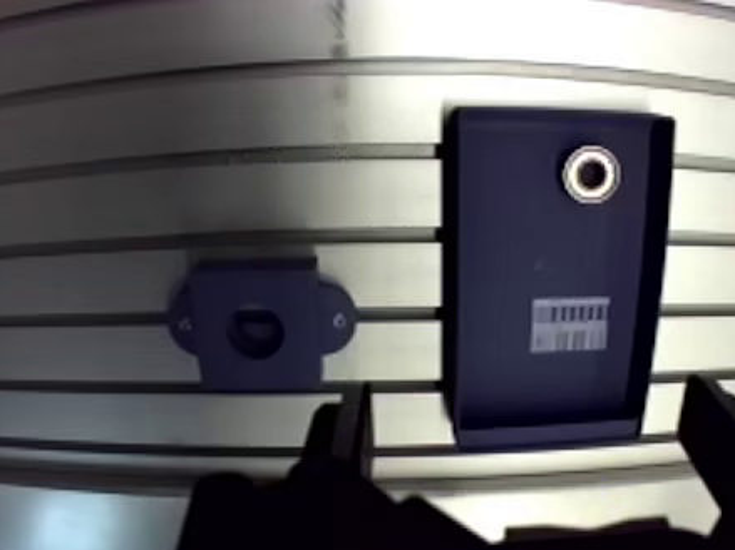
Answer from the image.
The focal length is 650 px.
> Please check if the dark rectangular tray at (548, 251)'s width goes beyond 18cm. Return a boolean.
False
